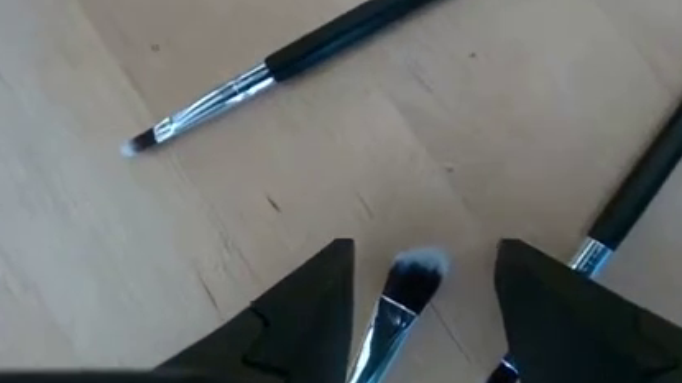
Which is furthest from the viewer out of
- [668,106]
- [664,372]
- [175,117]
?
[175,117]

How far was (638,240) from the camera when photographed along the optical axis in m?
0.09

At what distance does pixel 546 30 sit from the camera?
0.312 feet

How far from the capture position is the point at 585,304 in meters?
0.07

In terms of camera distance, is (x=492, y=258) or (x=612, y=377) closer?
(x=612, y=377)

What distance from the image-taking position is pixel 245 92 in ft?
0.35

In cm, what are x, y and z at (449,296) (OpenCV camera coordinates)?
(2.1, 2.0, 10.1)

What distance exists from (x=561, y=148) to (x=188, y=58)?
0.08m

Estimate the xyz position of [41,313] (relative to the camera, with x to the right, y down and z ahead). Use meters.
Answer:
(-0.063, 0.026, 0.120)

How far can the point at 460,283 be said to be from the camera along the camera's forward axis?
100 mm

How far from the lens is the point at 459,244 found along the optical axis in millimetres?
100

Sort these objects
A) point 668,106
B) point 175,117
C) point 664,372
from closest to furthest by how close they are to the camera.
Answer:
point 664,372, point 668,106, point 175,117

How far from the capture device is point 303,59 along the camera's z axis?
10.5cm

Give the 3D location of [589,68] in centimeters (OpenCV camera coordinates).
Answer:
(4.6, -2.3, 9.4)

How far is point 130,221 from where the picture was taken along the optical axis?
115 mm

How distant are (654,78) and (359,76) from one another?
0.05 metres

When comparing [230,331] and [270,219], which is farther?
[270,219]

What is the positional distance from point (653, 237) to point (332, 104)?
6.4cm

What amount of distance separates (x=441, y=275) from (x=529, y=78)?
4.1cm

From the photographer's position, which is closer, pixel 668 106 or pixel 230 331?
pixel 230 331

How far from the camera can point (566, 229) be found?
0.10 m

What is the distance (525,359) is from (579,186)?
0.03m

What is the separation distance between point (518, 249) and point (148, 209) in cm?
7.5
